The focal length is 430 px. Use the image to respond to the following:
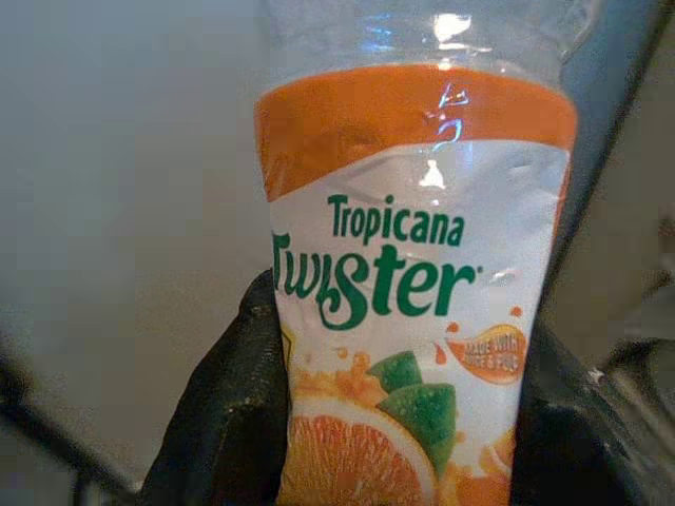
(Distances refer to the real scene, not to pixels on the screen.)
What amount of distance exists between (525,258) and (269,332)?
4.1 centimetres

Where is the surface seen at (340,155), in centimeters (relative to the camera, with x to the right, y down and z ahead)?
(0.0, -1.4, 6.0)

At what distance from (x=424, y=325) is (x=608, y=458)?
0.028 m

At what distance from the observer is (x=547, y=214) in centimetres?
6.3

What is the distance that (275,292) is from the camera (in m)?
0.071

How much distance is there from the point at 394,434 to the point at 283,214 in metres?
0.036

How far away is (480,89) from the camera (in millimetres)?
58

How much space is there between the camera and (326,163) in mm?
61

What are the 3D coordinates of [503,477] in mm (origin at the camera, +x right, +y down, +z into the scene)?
(23, 31, 62)

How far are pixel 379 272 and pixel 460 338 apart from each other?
0.015m

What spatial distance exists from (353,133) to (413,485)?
0.161 ft

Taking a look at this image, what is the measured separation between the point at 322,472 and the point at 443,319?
28 mm

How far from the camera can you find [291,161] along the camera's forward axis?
6.4 centimetres

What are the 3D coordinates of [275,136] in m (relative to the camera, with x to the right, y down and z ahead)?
(-0.010, -0.018, 0.066)

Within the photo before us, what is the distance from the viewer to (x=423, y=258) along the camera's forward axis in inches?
2.36

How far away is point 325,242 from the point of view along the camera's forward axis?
0.064 meters

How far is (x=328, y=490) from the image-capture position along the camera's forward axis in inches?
2.45

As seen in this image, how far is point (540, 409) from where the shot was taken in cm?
6.0
